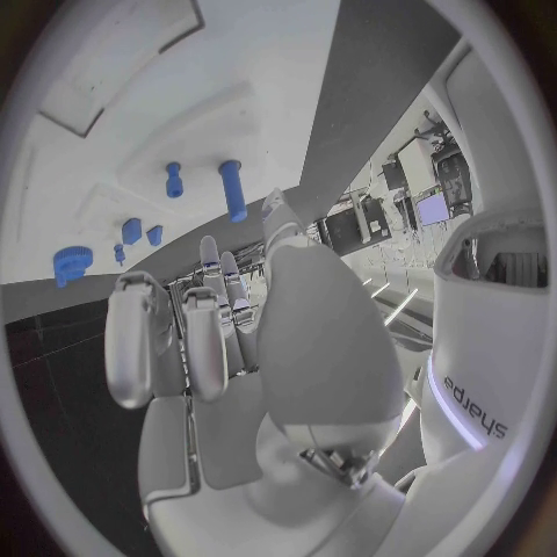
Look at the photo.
line length the surface at (267, 145) to the surface at (357, 223) ... 128.4 centimetres.
camera range to the surface at (164, 231) ... 19.2 centimetres.
the surface at (212, 216) → the surface at (164, 231) length ... 7.7 centimetres.
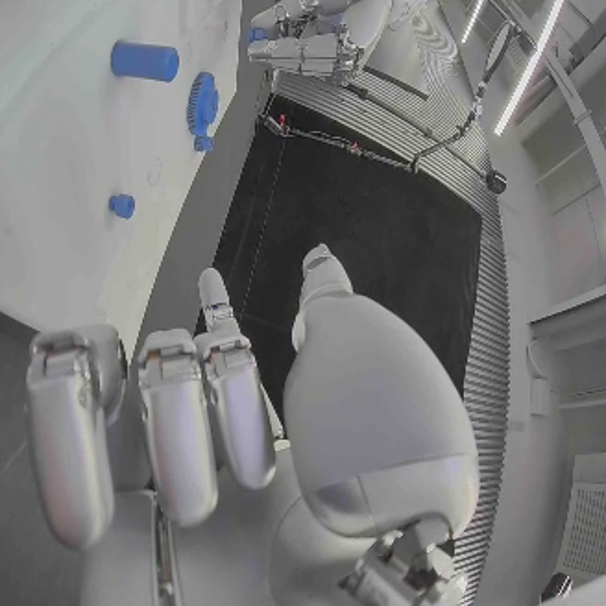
line length the surface at (505, 294) to the surface at (418, 292) ... 89.0 centimetres.
camera range to the surface at (235, 145) ... 55.2 centimetres.
the surface at (279, 278) → the surface at (315, 167) length ... 49.0 centimetres.
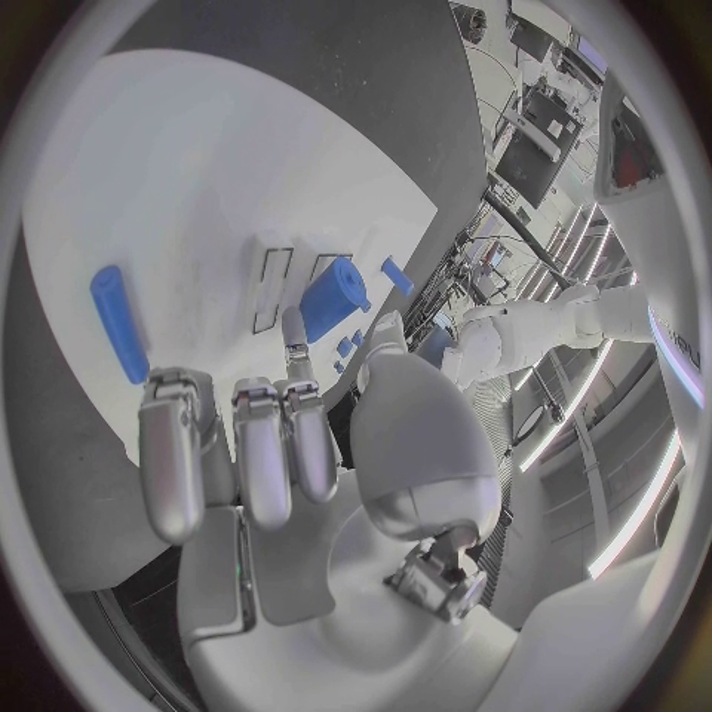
line length the surface at (267, 364) to the surface at (260, 157) ... 15.2 centimetres.
camera range to the surface at (251, 288) ... 11.5 centimetres.
the surface at (457, 356) → the surface at (263, 355) length ... 29.9 centimetres.
